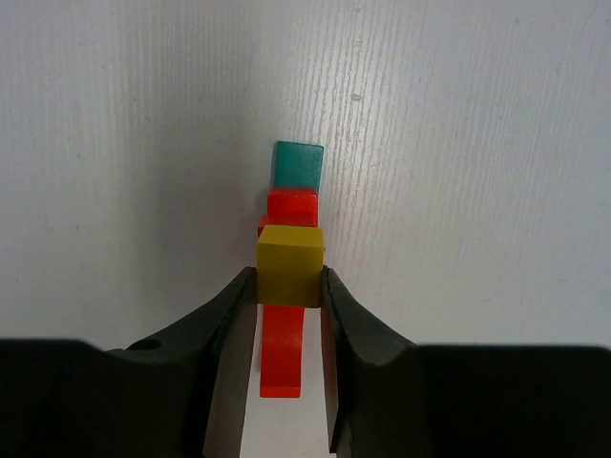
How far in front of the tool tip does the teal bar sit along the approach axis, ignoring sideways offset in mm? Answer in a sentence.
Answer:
Along the gripper's pointing direction, the teal bar lies ahead of the fingertips by 78 millimetres.
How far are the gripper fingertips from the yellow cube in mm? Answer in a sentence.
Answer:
From the end effector fingertips to the yellow cube it is 13 millimetres.
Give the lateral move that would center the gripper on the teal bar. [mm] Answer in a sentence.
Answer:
The side-to-side move that centers the gripper on the teal bar is 2 millimetres to the right.
